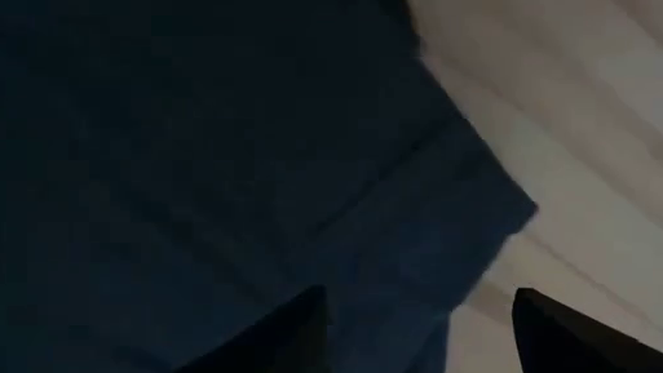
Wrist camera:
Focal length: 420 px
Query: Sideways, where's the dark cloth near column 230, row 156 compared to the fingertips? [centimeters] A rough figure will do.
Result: About 7 cm left.
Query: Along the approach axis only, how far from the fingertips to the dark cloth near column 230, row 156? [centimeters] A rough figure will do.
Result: 6 cm more.
